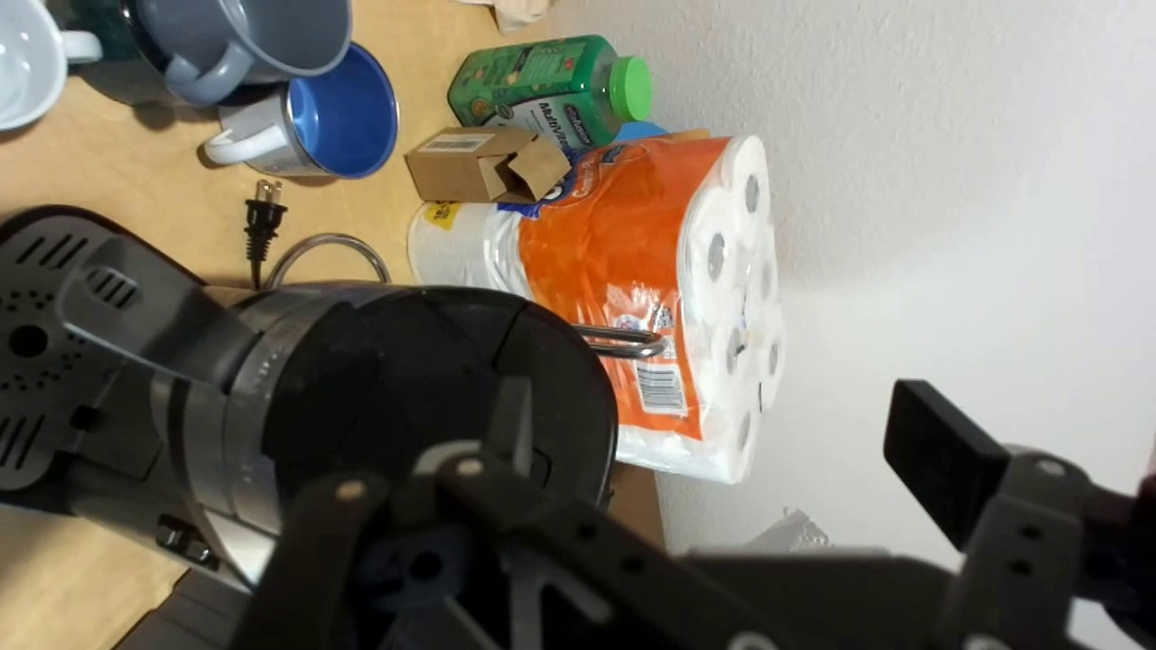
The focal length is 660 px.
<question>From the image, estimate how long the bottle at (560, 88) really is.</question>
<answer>0.200m</answer>
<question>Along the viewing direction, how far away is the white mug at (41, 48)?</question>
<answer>0.318m</answer>
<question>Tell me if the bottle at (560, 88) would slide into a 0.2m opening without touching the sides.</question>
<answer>yes</answer>
